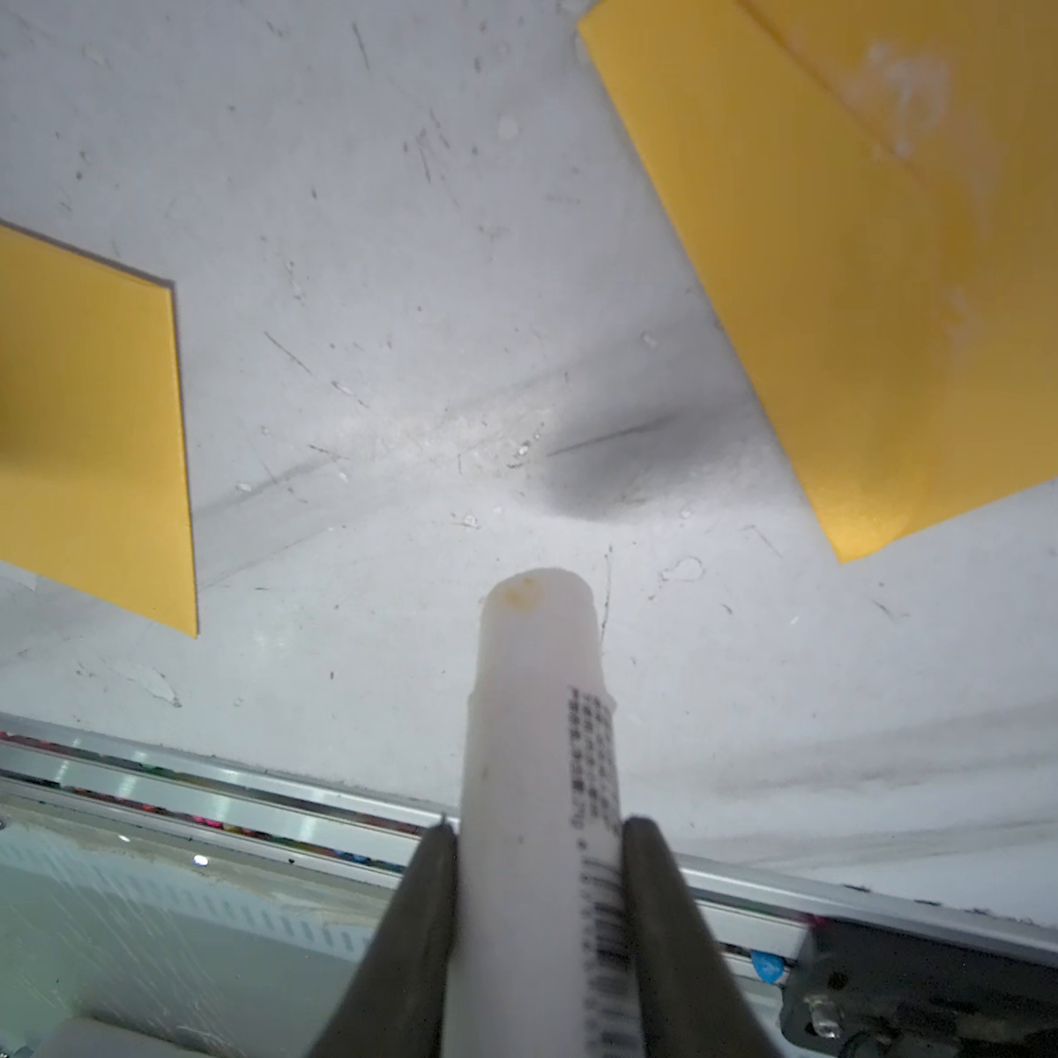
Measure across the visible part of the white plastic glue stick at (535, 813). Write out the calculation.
True size ≈ 2.2 cm
Endpoints: (461, 813), (620, 813)
Size in pixels = 620 − 461 = 159 px
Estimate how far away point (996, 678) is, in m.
0.141
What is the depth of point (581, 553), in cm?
15.0
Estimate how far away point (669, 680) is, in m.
0.164
